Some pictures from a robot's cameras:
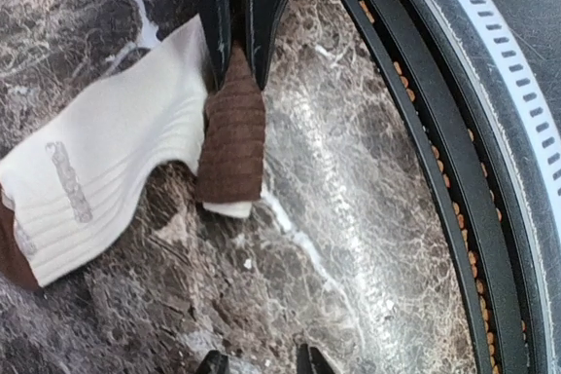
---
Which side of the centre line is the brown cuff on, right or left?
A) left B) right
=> A
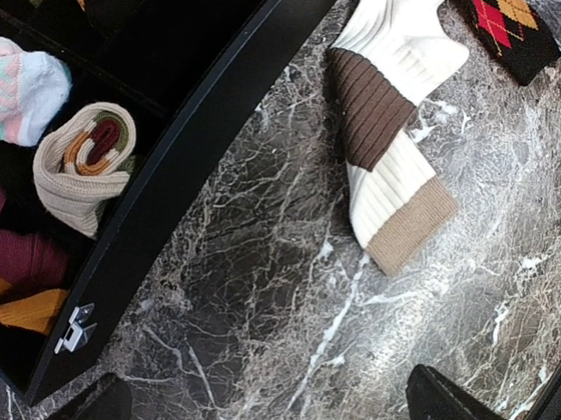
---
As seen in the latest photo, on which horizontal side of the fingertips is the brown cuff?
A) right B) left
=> A
